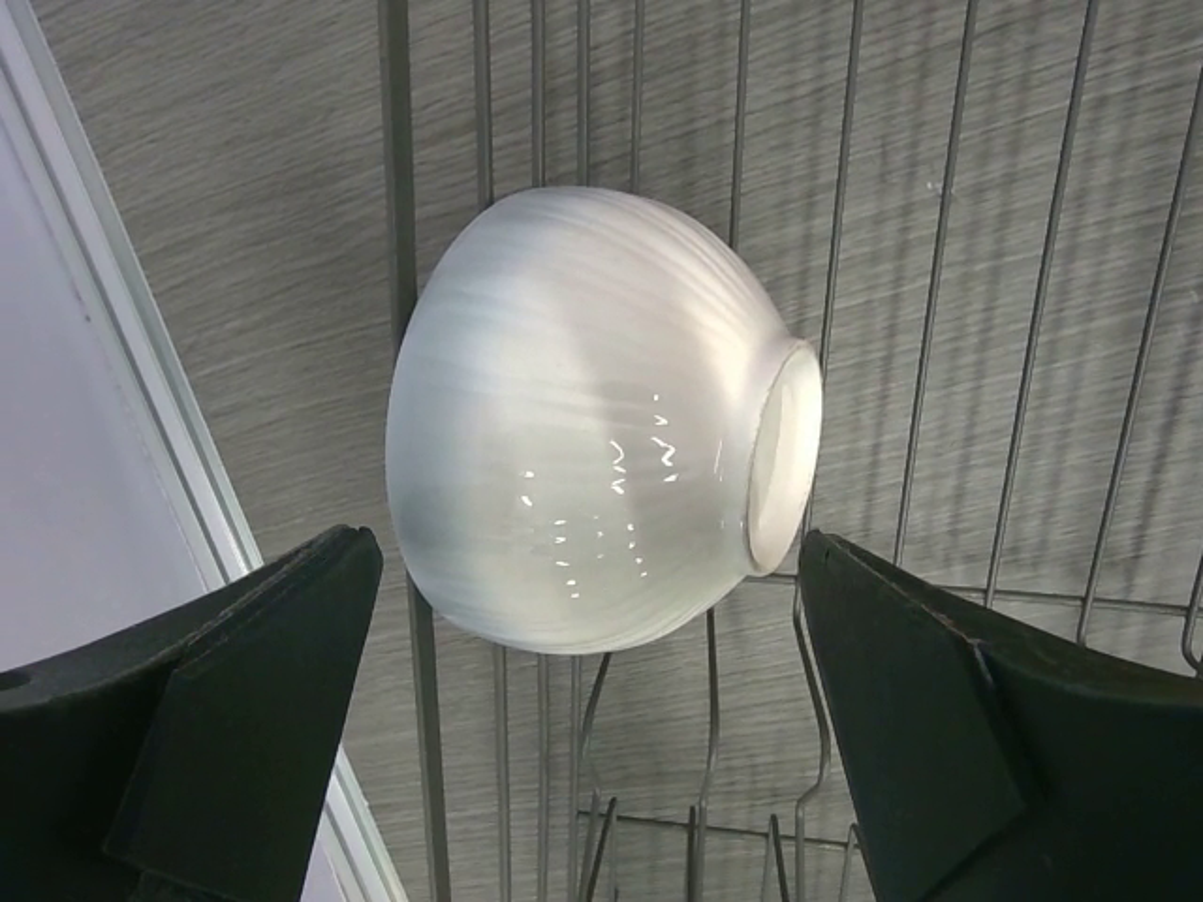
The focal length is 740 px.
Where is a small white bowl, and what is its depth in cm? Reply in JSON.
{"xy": [608, 399], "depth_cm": 14.1}
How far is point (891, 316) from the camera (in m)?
0.242
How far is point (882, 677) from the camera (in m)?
0.109
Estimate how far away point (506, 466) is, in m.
0.141
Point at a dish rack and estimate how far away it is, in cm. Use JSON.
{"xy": [583, 844], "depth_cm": 32.0}
